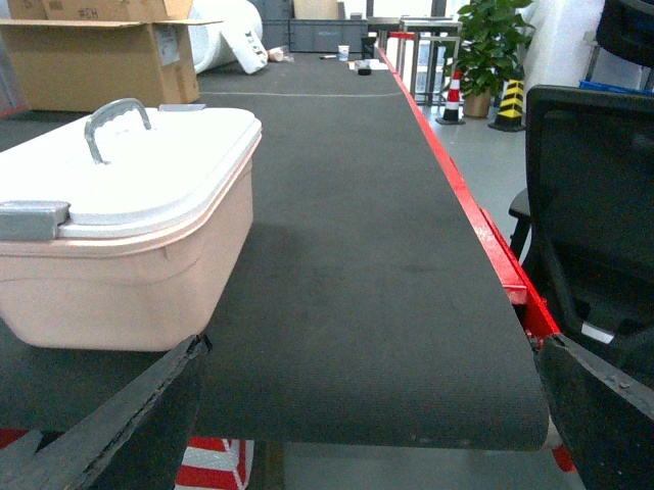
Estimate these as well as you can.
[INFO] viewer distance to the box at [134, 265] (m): 0.307
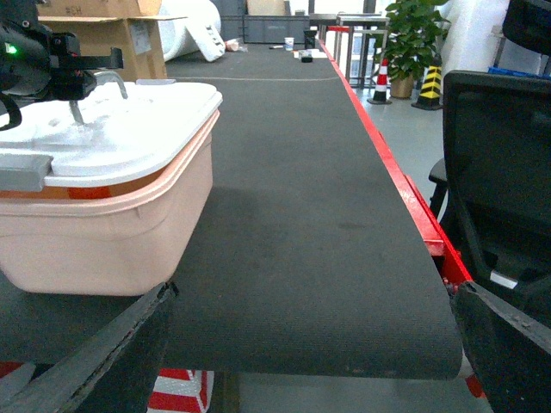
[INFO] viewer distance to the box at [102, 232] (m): 0.312
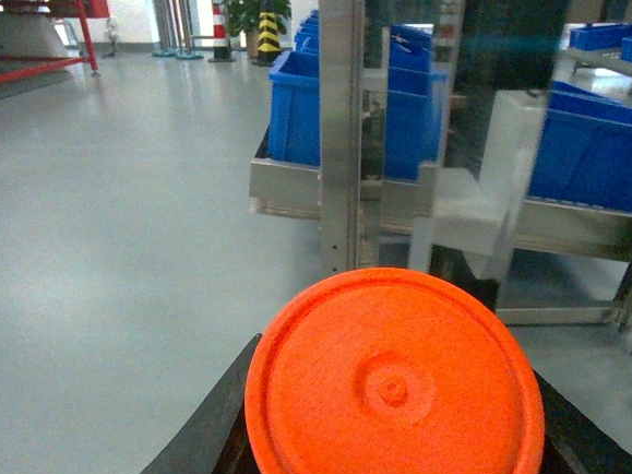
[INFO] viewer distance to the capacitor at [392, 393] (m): 0.065
